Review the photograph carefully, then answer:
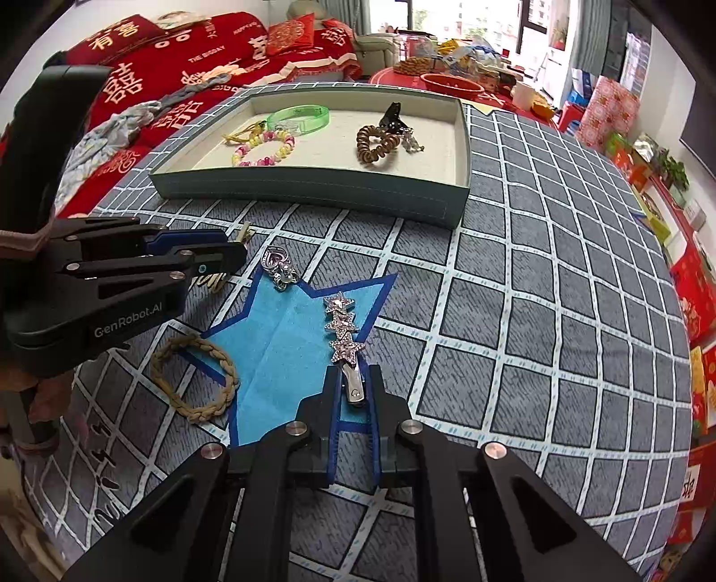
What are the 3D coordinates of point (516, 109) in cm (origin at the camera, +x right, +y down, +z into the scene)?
(52.0, -61.7, 57.6)

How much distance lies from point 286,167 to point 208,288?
3.76 inches

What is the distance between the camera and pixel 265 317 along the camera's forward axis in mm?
150

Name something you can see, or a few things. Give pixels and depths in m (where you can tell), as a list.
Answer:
- blue star mat (286, 349): 0.140 m
- purple heart pendant (279, 264): 0.163 m
- grey-green tray (313, 193): 0.183 m
- star rhinestone clip (342, 331): 0.139 m
- red sofa (179, 58)
- grey checked cloth (536, 314): 0.139 m

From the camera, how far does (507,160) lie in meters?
0.225

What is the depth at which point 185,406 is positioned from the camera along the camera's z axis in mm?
121

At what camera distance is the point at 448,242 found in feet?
0.552

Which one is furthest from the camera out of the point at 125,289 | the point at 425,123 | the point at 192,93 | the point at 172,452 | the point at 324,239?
the point at 192,93

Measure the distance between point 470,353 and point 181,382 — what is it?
159 millimetres

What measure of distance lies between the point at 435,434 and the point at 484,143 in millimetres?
307

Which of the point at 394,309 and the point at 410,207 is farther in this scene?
the point at 410,207

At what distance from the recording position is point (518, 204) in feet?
0.617

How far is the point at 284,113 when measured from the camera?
0.907ft

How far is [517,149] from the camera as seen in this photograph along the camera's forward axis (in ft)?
0.789

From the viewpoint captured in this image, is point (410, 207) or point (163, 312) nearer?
point (163, 312)

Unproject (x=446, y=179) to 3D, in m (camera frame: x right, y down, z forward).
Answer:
(0.080, -0.105, 0.202)

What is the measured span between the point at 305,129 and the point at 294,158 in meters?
0.058

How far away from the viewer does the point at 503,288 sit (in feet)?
0.487
